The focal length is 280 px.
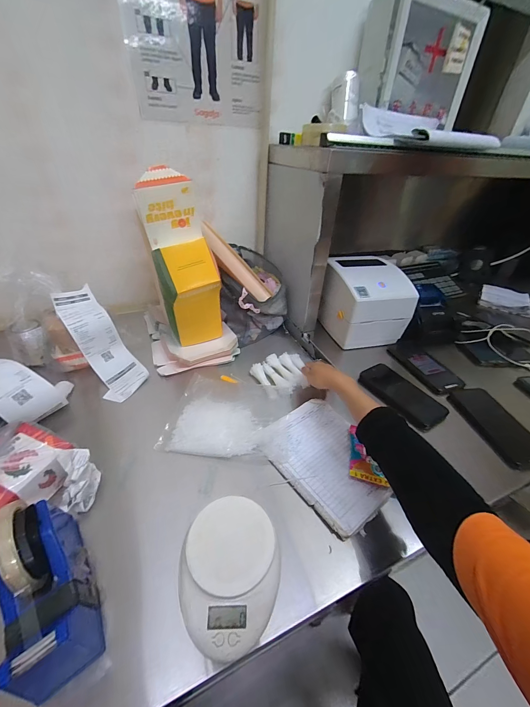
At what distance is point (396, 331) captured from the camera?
704 millimetres

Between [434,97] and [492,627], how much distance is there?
42.36 inches

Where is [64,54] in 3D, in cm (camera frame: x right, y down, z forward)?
(-37.9, -56.5, 53.0)

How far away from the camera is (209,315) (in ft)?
2.227

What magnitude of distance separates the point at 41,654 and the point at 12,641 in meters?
0.045

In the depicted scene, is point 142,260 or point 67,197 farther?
point 142,260

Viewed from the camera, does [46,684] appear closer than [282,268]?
Yes

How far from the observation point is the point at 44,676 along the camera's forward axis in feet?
0.823

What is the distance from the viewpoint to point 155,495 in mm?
739

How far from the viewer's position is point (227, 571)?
0.327m

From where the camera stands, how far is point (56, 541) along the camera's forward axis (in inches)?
11.89

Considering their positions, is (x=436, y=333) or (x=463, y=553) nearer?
(x=463, y=553)

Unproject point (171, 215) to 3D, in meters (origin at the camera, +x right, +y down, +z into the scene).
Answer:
(-0.181, -0.267, 0.541)

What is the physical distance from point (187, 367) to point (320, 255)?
15.62 inches

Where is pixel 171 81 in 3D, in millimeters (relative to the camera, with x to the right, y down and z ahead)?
(-201, -587, 604)

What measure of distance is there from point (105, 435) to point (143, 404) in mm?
112

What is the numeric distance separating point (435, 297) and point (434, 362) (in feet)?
0.708

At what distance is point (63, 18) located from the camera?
501 millimetres

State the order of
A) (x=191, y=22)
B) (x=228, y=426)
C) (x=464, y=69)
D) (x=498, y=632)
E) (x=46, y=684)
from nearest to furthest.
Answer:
(x=498, y=632)
(x=46, y=684)
(x=228, y=426)
(x=191, y=22)
(x=464, y=69)

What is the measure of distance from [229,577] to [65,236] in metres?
0.808

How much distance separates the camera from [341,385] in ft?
1.578

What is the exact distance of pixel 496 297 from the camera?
1021 mm

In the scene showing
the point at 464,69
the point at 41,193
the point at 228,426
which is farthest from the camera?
the point at 464,69
